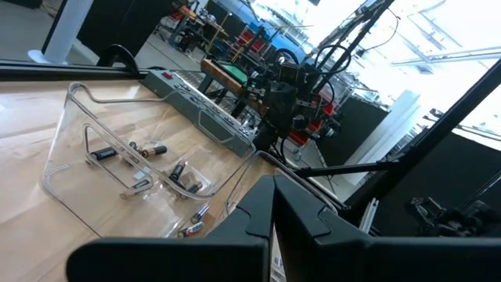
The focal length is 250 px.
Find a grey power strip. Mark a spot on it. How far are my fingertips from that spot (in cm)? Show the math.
Where the fingertips would meet: at (275, 187), depth: about 11.0 cm
Grey power strip: at (218, 124), depth: about 64.6 cm
Forward = object depth - fingertip depth = 64.6 - 11.0 = 53.6 cm
Right of the fingertips: about -9.7 cm
Down from the fingertips: about -6.5 cm
Total distance = sqrt(forward^2 + right^2 + down^2) = sqrt(53.6^2 + (-9.7)^2 + (-6.5)^2) = 54.9 cm
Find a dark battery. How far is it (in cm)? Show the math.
Pixel: (103, 153)
Opposite edges: (93, 157), (114, 150)
Size in pixels = sqrt((114 - 93)^2 + (157 - 150)^2) = 22 px
Actual size: about 3.0 cm
Depth = focal length * actual size / size in pixels = 250 * 3.0 / 22 = 34.1 cm
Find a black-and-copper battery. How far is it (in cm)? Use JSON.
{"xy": [159, 150], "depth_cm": 42.7}
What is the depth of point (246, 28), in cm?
486.4
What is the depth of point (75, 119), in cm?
36.7
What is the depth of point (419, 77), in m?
4.214
